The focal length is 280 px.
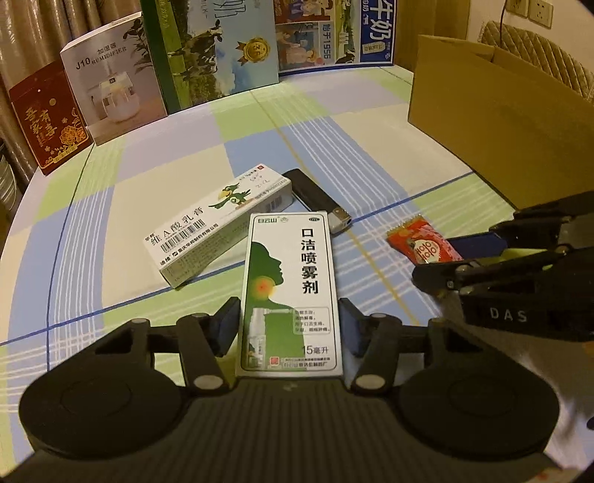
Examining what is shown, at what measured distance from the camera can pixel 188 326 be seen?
0.294ft

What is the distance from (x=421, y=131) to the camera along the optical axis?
324mm

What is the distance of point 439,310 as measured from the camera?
173 mm

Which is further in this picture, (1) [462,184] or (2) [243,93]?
(2) [243,93]

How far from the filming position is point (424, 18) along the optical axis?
1.767ft

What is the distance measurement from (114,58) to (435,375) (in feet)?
1.535

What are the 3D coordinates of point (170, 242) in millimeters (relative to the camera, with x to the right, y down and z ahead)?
(-88, 5, 192)

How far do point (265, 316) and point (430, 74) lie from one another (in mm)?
319

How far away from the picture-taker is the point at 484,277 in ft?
0.381

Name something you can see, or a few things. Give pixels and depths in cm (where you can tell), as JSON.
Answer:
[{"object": "black lighter", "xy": [316, 201], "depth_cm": 23.8}, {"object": "humidifier box", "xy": [111, 82], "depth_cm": 30.4}, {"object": "white ointment box", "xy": [219, 227], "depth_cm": 19.8}, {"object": "red box", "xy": [48, 119]}, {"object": "brown cardboard box", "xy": [494, 123], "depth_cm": 21.2}]

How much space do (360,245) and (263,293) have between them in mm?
97

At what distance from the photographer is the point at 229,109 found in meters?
0.384

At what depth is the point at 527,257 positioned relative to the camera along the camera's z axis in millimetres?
101

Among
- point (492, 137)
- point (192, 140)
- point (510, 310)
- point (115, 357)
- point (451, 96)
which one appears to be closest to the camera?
point (115, 357)

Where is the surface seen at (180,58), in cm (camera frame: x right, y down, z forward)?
(-16.6, -26.8, 33.5)

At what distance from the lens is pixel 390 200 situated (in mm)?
244

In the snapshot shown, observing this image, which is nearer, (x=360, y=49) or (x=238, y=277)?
(x=238, y=277)

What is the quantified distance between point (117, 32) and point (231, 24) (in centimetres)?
17.4
